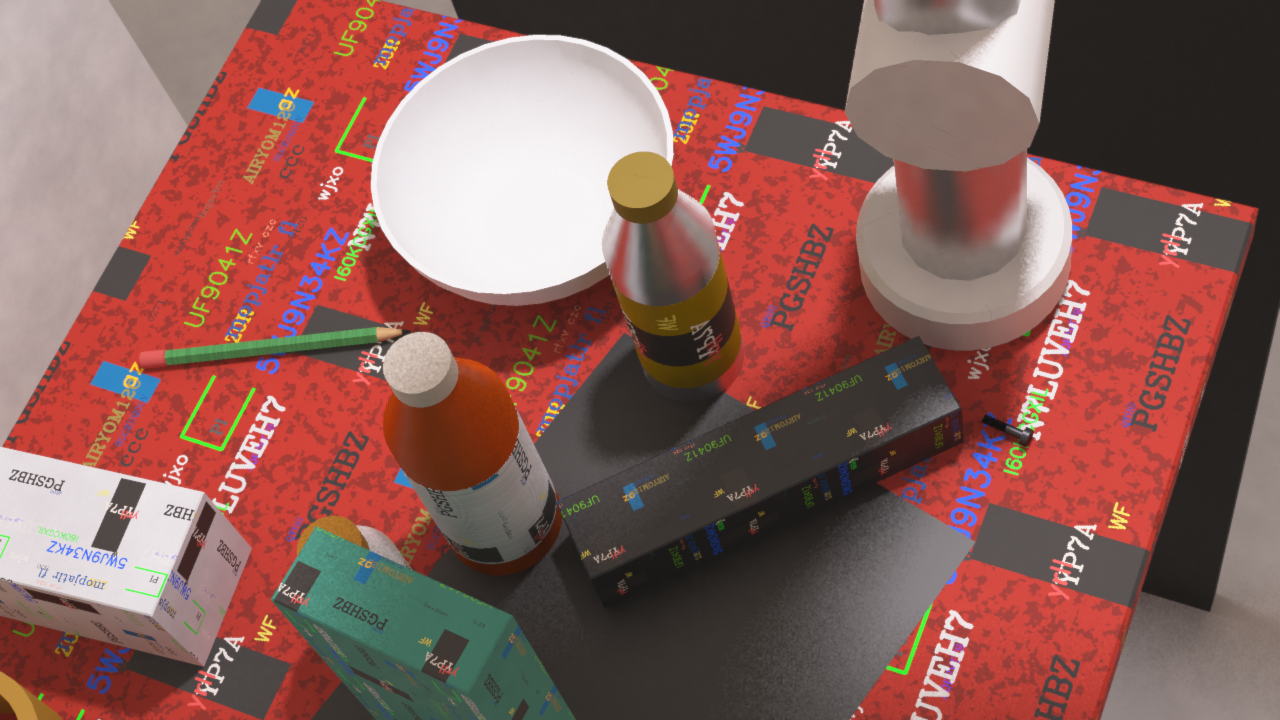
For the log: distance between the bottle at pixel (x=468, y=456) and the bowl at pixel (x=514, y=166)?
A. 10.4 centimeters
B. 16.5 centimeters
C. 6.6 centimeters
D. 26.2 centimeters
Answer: D. 26.2 centimeters
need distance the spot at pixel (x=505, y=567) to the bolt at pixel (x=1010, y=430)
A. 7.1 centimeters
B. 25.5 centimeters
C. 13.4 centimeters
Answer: B. 25.5 centimeters
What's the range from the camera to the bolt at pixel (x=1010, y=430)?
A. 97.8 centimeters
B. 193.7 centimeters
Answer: A. 97.8 centimeters
